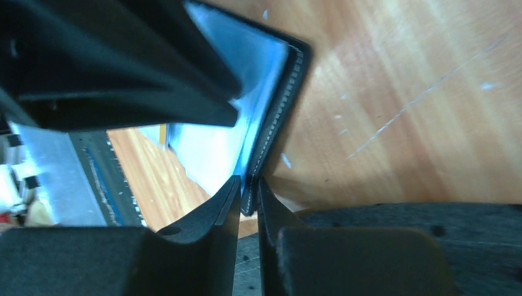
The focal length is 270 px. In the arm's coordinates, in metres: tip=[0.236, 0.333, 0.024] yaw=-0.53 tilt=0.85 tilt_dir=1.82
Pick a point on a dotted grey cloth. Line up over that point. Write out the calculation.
Dotted grey cloth: pixel (475, 231)
Where the gripper would land: (248, 181)
Error right in the picture ≈ 0.099 m
Error up in the picture ≈ 0.013 m (as if seen from straight overhead; perspective puts the point's pixel below the landing spot)
Picture right, in the arm's axes = (cos(yaw), sin(yaw)) = (cos(-0.53), sin(-0.53)) = (0.863, -0.506)
Picture up, in the arm's axes = (-sin(yaw), cos(yaw)) = (0.506, 0.863)
Move = error right × picture right + error up × picture up = 0.099 × (0.863, -0.506) + 0.013 × (0.506, 0.863) = (0.092, -0.039) m
New position = tip + move = (0.236, 0.333) + (0.092, -0.039) = (0.328, 0.294) m
Length of the move = √(0.092² + (-0.039)²) = 0.100 m
Lined up already (within 0.02 m)? 0.100 ≥ 0.02, so no
